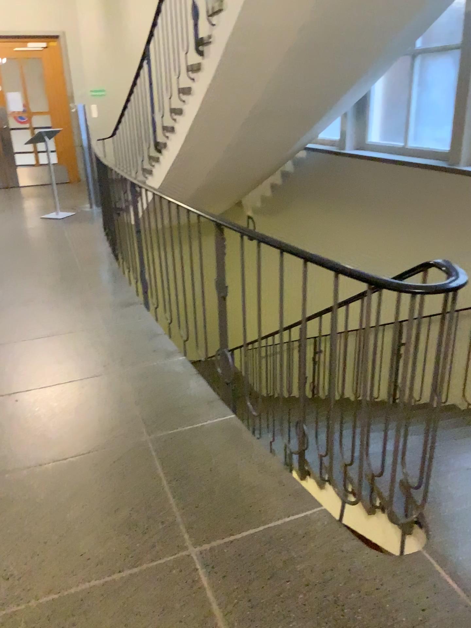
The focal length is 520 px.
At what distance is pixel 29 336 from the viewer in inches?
134

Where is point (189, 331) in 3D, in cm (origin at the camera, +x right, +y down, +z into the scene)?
(-25, 13, 282)

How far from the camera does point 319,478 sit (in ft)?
9.16

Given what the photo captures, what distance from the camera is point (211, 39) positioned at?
12.0 feet

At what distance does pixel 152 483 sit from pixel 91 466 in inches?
11.5

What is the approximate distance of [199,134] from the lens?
15.4ft

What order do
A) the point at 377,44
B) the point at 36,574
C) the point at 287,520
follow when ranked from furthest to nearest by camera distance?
the point at 377,44
the point at 287,520
the point at 36,574

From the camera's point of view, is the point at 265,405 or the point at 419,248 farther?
the point at 419,248

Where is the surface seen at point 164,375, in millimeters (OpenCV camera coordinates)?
(-381, 371, 2828)

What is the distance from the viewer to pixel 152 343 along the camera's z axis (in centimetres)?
321

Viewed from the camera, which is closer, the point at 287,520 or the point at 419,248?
the point at 287,520

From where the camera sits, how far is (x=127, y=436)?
233 cm

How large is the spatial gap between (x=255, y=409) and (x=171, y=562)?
6.53 feet

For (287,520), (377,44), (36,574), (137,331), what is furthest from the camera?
(377,44)

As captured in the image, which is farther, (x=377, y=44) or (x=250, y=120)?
(x=250, y=120)

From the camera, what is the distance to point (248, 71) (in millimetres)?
3793

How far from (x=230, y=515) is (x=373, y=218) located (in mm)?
3758

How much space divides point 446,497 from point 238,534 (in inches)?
28.6

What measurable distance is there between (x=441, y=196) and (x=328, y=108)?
1.25 meters

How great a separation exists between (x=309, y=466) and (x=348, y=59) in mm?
2847

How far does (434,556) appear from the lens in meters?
1.68

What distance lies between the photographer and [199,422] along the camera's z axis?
7.92 feet

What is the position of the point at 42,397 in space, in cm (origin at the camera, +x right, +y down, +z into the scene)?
(-99, 46, 268)
